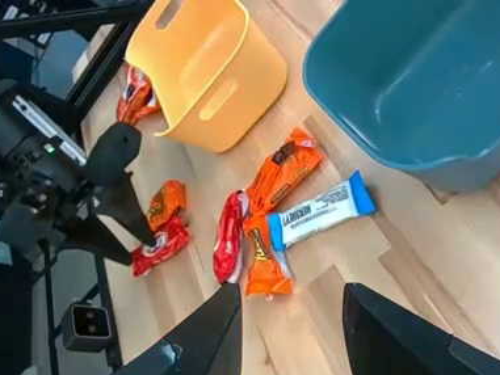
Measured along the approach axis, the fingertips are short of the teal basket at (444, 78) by 221 mm.
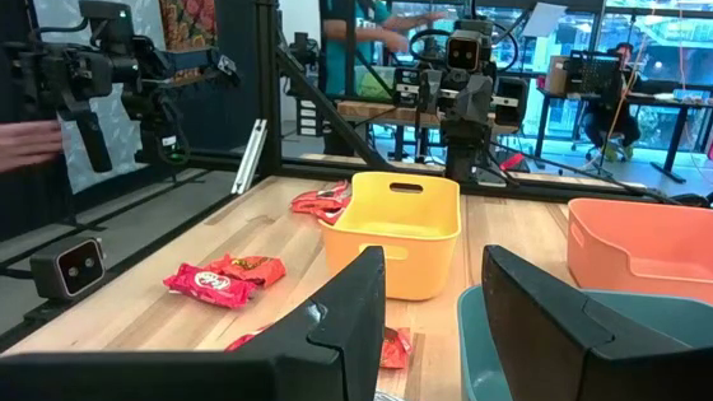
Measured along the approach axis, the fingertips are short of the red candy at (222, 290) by 242 mm.
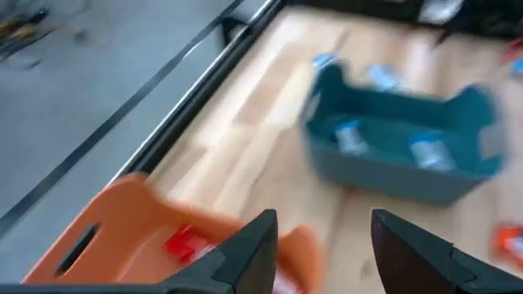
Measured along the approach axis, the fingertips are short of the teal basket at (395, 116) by 300 mm.
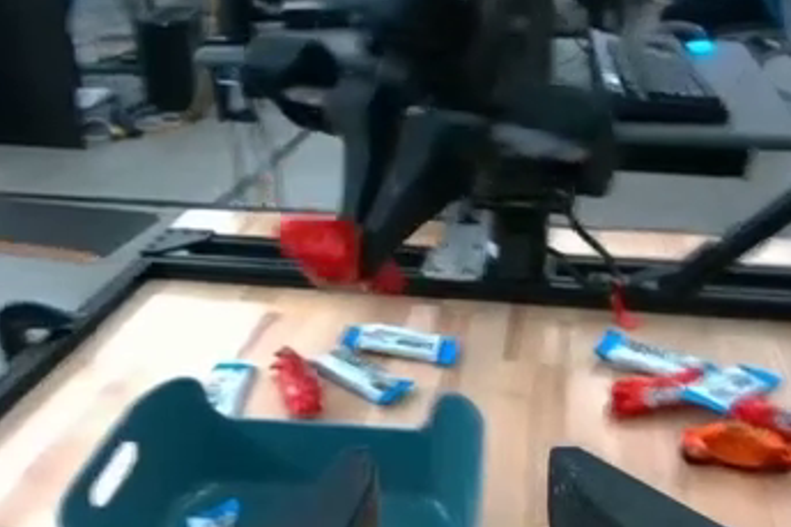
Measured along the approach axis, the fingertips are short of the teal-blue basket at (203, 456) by 316 mm.
